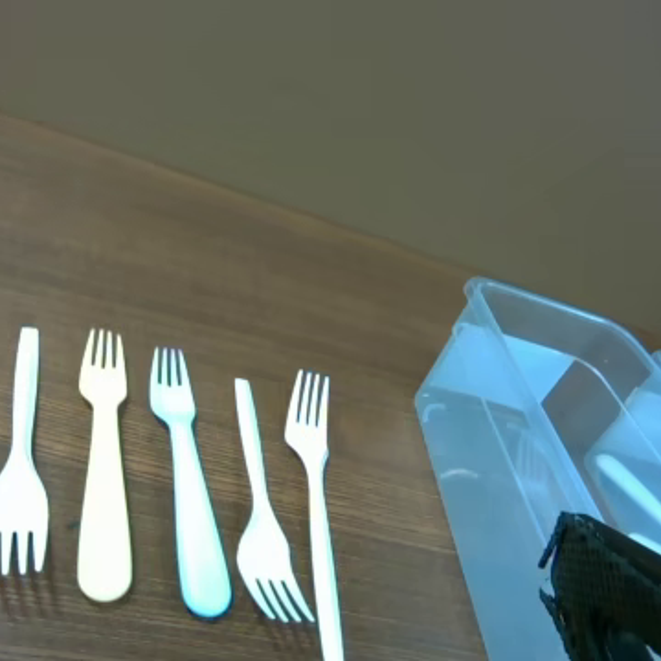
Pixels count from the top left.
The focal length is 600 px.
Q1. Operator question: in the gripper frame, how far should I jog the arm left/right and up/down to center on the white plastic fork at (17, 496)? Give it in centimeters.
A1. Left: 11.1 centimeters, down: 10.6 centimeters.

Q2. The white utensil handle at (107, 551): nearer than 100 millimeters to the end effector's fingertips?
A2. No.

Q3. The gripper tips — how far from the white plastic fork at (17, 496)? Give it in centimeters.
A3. About 20.1 centimeters.

